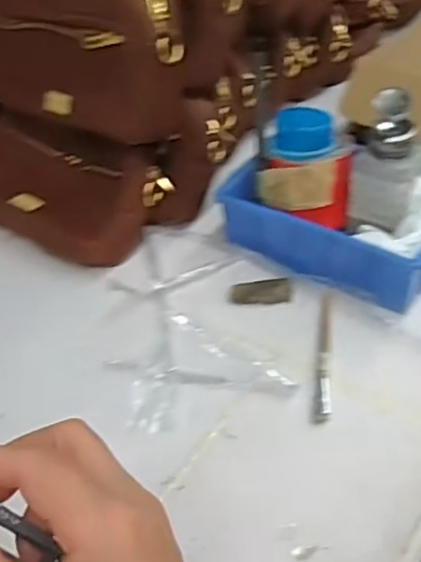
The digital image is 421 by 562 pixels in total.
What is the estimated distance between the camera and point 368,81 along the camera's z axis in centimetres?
67.3

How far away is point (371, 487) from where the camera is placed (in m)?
0.38

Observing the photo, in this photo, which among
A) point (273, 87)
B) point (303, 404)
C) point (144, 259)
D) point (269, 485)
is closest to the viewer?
point (269, 485)

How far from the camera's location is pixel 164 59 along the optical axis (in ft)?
1.70

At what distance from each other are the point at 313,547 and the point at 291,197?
29.5 centimetres

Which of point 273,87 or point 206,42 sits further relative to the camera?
point 273,87

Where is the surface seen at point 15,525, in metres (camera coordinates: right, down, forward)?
(-0.078, 0.100, 0.252)

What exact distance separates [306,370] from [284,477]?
0.292 feet

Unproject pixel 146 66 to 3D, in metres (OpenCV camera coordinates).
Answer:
(-0.049, -0.170, 0.518)

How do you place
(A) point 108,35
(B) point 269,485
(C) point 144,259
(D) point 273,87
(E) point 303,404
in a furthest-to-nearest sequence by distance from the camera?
(D) point 273,87 → (C) point 144,259 → (A) point 108,35 → (E) point 303,404 → (B) point 269,485

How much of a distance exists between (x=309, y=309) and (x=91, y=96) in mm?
262

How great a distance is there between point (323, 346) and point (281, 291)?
0.238 feet

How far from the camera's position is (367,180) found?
0.53 meters

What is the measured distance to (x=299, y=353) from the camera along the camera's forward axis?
473mm

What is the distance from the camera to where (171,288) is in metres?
0.54

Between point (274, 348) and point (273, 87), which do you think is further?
point (273, 87)

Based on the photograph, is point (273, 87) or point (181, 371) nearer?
point (181, 371)

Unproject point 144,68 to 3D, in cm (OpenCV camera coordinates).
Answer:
(-5.0, -16.8, 51.9)

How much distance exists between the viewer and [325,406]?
1.431ft

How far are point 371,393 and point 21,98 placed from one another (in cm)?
42.0

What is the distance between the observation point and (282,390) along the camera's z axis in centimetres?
44.9

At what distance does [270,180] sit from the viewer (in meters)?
0.54
